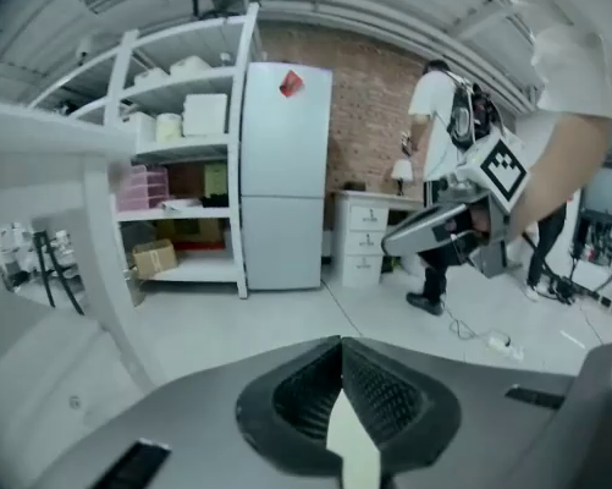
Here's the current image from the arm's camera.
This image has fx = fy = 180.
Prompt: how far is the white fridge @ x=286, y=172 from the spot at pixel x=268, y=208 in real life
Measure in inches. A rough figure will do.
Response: 10 in

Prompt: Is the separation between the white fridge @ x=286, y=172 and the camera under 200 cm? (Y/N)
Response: Y

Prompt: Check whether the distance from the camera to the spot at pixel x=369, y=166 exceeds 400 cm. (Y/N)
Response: N

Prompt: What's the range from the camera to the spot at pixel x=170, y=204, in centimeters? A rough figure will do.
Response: 105 cm

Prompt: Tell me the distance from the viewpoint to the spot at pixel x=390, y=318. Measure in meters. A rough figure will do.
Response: 1.04 m

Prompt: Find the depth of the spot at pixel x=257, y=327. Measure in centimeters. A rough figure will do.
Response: 101 cm

